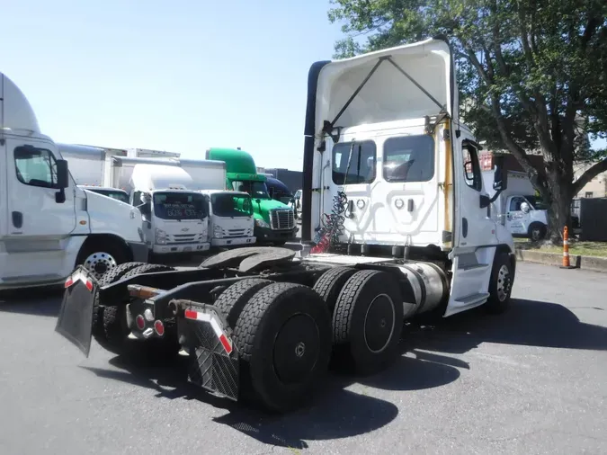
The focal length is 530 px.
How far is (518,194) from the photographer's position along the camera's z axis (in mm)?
24328

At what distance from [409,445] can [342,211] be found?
13.7ft

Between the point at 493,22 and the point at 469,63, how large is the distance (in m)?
2.84

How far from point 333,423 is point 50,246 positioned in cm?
626

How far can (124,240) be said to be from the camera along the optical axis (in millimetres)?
9227

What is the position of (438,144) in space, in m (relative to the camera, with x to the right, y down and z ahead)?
(1.66, -1.03, 6.55)

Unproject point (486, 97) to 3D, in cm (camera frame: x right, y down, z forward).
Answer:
(591, -421, 1717)

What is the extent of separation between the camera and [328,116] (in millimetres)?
7602

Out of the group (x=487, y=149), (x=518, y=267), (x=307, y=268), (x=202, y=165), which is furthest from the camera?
(x=487, y=149)

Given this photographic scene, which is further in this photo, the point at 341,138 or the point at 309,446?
the point at 341,138

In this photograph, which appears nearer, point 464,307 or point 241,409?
point 241,409

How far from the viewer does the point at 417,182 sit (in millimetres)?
6727

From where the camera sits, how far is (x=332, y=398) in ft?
14.4

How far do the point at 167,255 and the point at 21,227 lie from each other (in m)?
7.20

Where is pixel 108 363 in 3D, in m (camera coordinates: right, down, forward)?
(-1.90, 1.33, 5.18)

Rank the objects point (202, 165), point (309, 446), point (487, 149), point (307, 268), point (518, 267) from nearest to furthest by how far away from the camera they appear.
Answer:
1. point (309, 446)
2. point (307, 268)
3. point (518, 267)
4. point (202, 165)
5. point (487, 149)

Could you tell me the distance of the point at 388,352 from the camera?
5.20m

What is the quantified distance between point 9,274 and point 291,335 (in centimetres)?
586

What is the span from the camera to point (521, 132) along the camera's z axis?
2089 centimetres

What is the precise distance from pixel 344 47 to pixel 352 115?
1326cm

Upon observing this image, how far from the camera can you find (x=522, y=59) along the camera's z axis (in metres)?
16.3

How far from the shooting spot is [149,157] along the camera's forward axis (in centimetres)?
1770

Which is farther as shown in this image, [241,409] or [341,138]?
[341,138]
